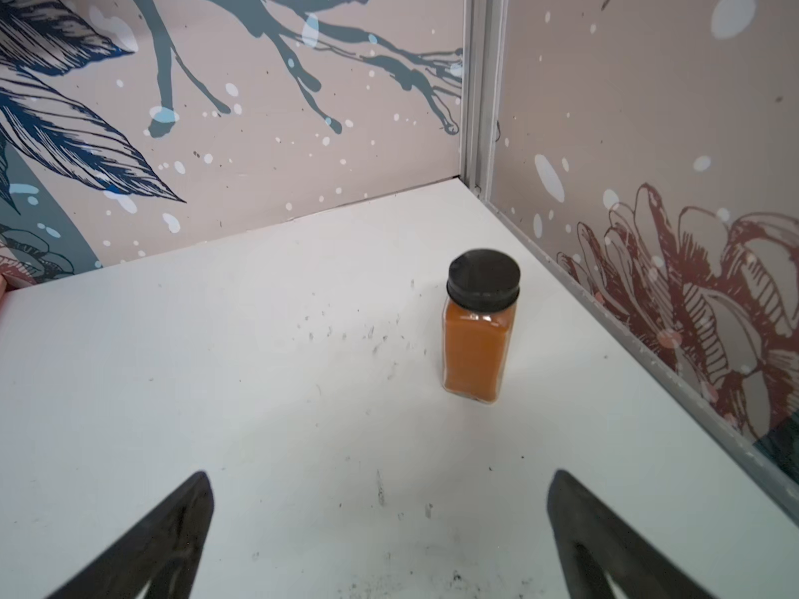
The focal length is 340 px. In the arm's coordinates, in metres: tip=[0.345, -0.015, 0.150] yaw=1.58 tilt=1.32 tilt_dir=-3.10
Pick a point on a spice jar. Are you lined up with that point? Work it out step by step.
Spice jar: pixel (479, 333)
Spot straight below the gripper: (406, 596)
Offset right in the image ≈ 0.053 m
Offset up in the image ≈ 0.106 m
Image right, in the arm's axes = (cos(yaw), sin(yaw)) = (cos(1.58), sin(1.58)) = (-0.009, 1.000)
Image up, in the arm's axes = (-sin(yaw), cos(yaw)) = (-1.000, -0.009)
Move = offset right × image right + offset up × image up = 0.053 × (-0.009, 1.000) + 0.106 × (-1.000, -0.009) = (-0.106, 0.052) m
Target = tip + move = (0.345, -0.015) + (-0.106, 0.052) = (0.239, 0.037) m
Length of the move = √((-0.106)² + 0.052²) = 0.118 m
Lined up (within 0.02 m)? 0.118 ≥ 0.02, so no
